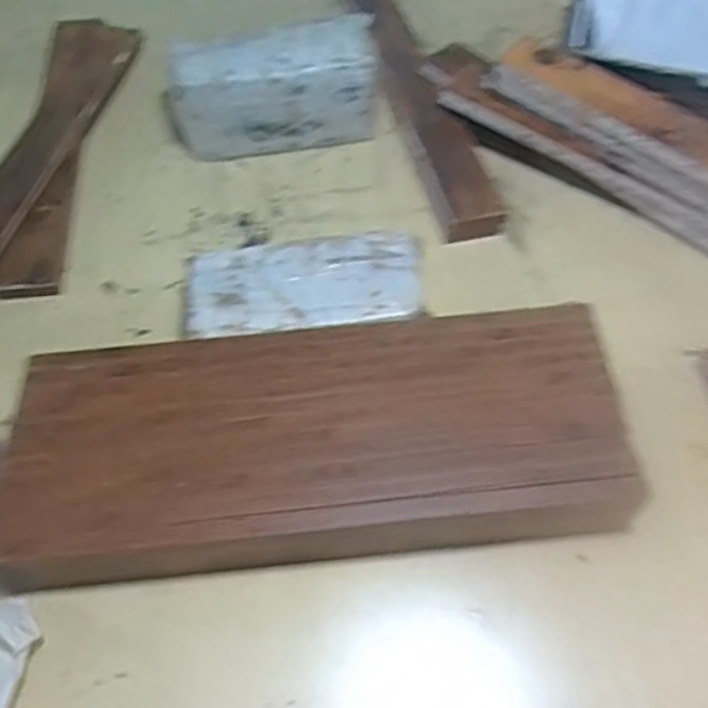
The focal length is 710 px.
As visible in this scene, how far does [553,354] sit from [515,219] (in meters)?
0.214

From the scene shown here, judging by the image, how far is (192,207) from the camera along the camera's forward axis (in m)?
0.757

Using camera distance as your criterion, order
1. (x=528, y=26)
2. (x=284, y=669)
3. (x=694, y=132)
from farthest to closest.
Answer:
(x=528, y=26)
(x=694, y=132)
(x=284, y=669)

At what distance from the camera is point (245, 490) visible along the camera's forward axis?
50.8cm

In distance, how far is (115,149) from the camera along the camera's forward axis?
0.791 m

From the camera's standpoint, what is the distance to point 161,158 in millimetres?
795

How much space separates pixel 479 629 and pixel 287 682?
13.9 centimetres

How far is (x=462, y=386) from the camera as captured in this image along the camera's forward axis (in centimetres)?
56.3

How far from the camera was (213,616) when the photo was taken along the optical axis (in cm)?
51.3

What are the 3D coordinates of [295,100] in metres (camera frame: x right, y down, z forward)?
(-0.061, -0.265, 0.751)

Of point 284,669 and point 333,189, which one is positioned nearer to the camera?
point 284,669

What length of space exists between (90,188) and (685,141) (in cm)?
60.5

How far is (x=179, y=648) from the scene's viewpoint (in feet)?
1.646

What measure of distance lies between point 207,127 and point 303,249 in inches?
9.09

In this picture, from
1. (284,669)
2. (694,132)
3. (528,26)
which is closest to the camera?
(284,669)

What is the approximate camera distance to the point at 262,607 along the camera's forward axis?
51.4 centimetres

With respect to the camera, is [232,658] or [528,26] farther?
[528,26]

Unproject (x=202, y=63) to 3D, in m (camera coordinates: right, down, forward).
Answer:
(-0.154, -0.295, 0.730)

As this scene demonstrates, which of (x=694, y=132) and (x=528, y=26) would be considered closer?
(x=694, y=132)

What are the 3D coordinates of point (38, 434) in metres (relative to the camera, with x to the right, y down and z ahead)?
(-0.234, 0.060, 0.528)

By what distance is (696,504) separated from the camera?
554 millimetres

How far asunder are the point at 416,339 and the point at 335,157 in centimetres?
31.0

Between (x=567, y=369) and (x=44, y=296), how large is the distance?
1.589 ft
